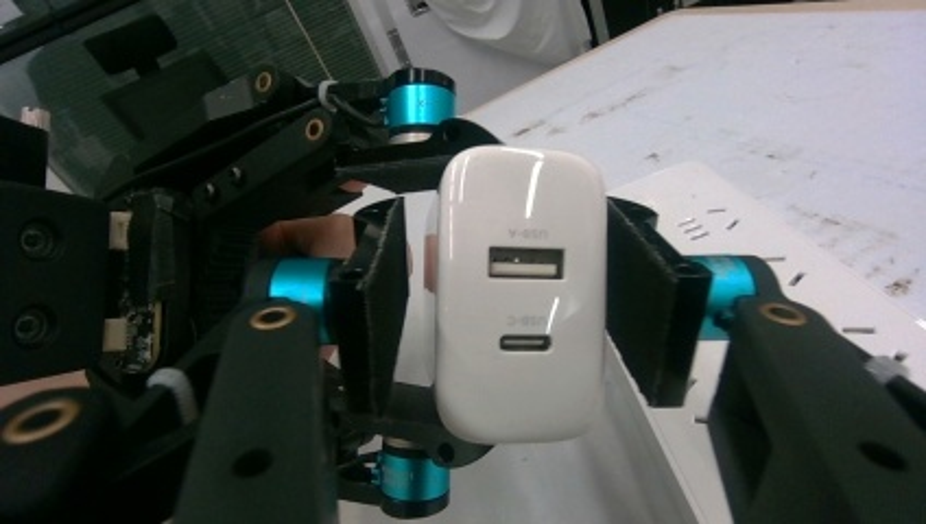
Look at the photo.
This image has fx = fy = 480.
Give the 3D distance separating the adapter at pixel 523,230 and the white power strip at pixel 715,223. (Unit: centimeters)
16.8 cm
how wide the adapter is, in centimeters?
2.8 cm
Give the true size of the adapter along its longest axis. (Unit: centimeters)
4.8 cm
